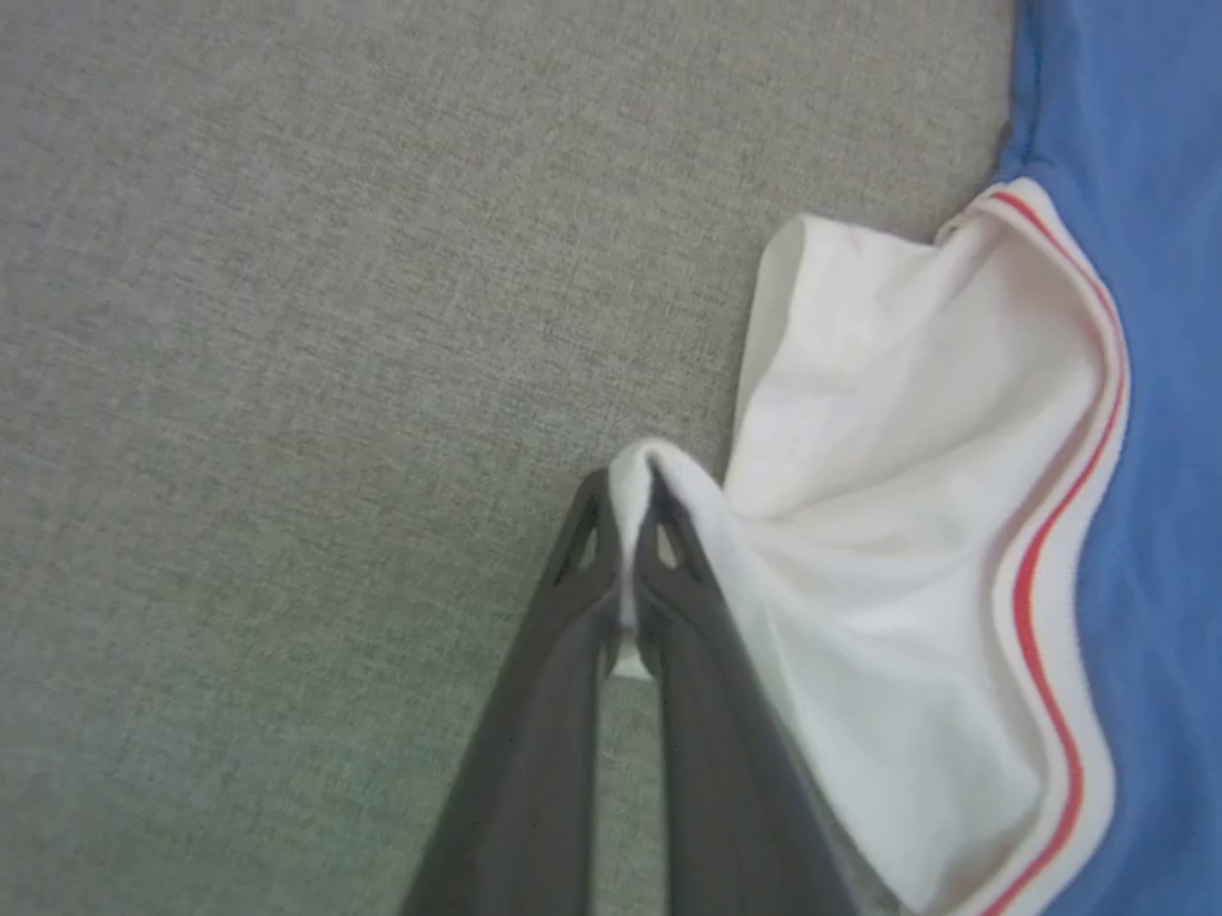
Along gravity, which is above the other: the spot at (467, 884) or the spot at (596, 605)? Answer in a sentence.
It's the spot at (467, 884).

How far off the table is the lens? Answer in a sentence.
The camera is at 4.7 in.

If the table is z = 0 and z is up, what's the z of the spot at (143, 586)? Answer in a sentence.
It's 0.0 in up.

